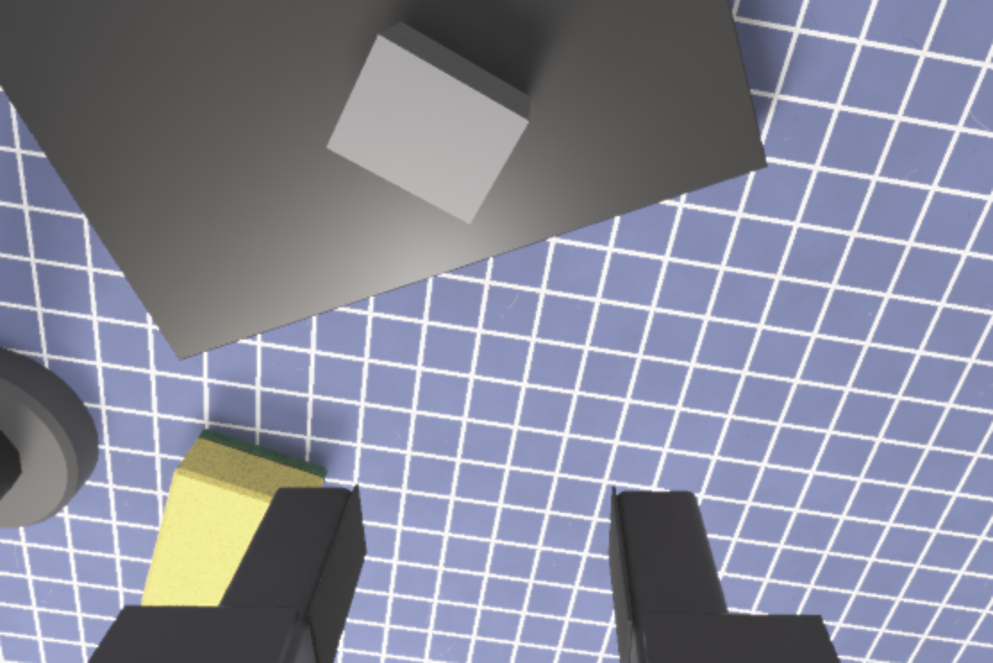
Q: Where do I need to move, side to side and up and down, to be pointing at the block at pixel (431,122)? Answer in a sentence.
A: Go 2.3cm to the left and 4.6cm up.
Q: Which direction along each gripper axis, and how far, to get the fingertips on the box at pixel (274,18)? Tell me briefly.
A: Estimate: 7.6cm to the left, 7.1cm up and 14.2cm forward.
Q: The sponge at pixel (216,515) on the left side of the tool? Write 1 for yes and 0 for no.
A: 1
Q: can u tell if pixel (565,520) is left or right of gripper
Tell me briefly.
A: Right, judging by the image.
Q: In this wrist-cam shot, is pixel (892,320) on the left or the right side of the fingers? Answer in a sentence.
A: It's right for pixel (892,320).
